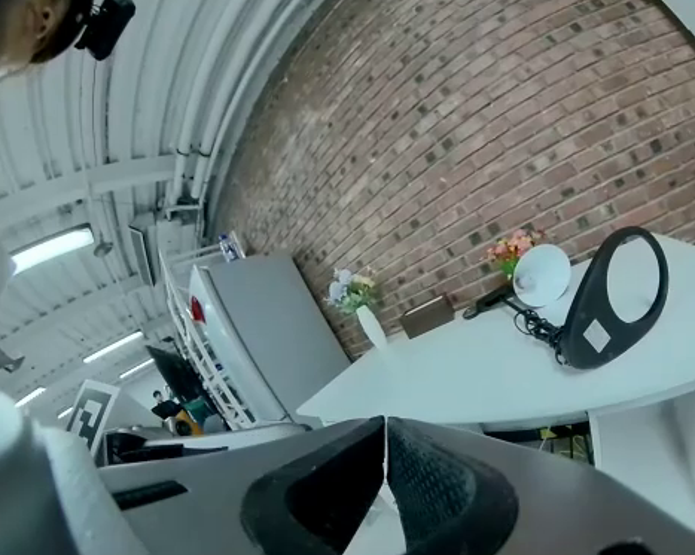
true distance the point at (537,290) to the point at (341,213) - 36.0 inches
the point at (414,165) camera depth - 32.4 inches
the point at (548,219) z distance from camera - 21.7 inches
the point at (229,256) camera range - 48.3 inches
